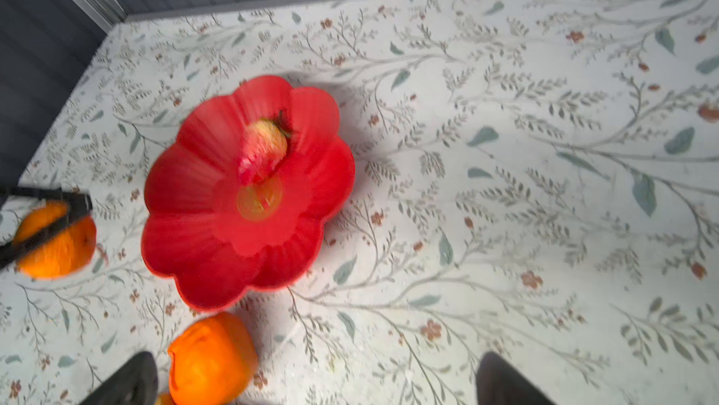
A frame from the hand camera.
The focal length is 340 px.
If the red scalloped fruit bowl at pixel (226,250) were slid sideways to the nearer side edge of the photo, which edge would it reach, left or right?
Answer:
left
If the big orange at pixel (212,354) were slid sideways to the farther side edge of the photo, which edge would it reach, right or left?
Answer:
right
